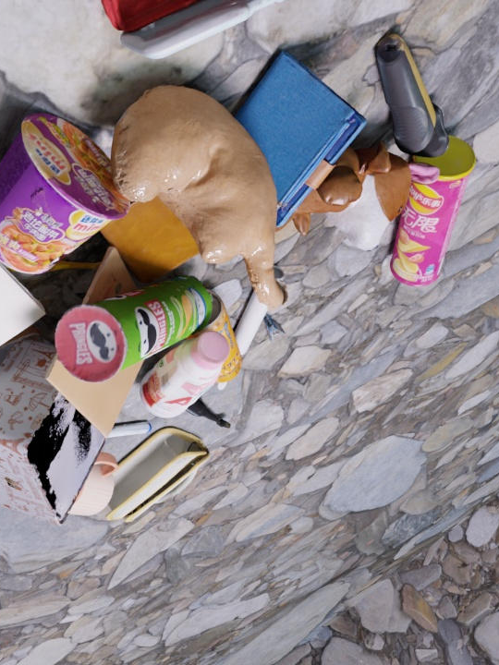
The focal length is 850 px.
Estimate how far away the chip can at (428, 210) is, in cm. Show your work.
Edges: (452, 135), (403, 284)
Physical span parallel to the image plane ~ 19.8 cm
Span in pixels = sqrt((452 - 403)**2 + (284 - 135)**2) = 157 px
Depth = focal length * physical span / span in pixels = 850 * 19.8 / 157 = 107.2 cm
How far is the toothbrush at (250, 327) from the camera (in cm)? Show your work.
Edges: (275, 267), (220, 389)
Physical span parallel to the image plane ~ 17.5 cm
Span in pixels = sqrt((275 - 220)**2 + (389 - 267)**2) = 134 px
Depth = focal length * physical span / span in pixels = 850 * 17.5 / 134 = 111.0 cm
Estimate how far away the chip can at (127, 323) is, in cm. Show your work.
Edges: (58, 360), (203, 284)
Physical span parallel to the image plane ~ 16.5 cm
Span in pixels = sqrt((203 - 58)**2 + (360 - 284)**2) = 164 px
Depth = focal length * physical span / span in pixels = 850 * 16.5 / 164 = 85.5 cm
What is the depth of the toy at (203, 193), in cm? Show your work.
Edges: (109, 151), (284, 292)
Physical span parallel to the image plane ~ 20.0 cm
Span in pixels = sqrt((284 - 109)**2 + (292 - 151)**2) = 225 px
Depth = focal length * physical span / span in pixels = 850 * 20.0 / 225 = 75.6 cm
